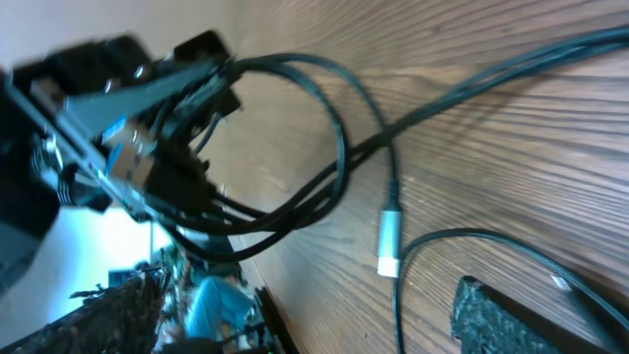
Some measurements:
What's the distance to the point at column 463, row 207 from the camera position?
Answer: Approximately 20.4 centimetres
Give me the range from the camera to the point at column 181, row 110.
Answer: Approximately 14.7 centimetres
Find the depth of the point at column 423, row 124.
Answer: Approximately 23.7 centimetres
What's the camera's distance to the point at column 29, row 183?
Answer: Approximately 21.9 centimetres
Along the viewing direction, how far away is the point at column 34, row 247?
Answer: Approximately 22.0 centimetres
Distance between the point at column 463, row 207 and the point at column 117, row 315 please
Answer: Approximately 19.4 centimetres
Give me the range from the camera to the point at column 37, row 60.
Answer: Approximately 16.1 centimetres
